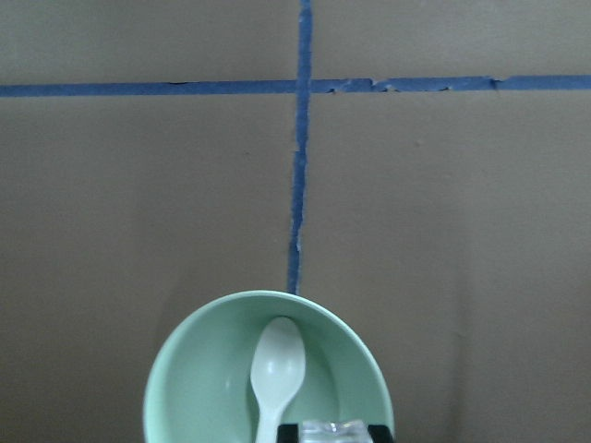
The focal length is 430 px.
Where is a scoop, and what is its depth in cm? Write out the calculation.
Position in the image: (278, 369)
Edge pixels: (250, 379), (303, 379)
Size in pixels = 303 − 250 = 53 px
Real size ≈ 3.3 cm
Distance from the camera = focal length × real size / size in pixels = 430 × 3.3 / 53 = 26.8 cm
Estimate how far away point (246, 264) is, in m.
0.30
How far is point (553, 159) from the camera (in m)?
0.28
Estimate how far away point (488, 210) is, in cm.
27.8
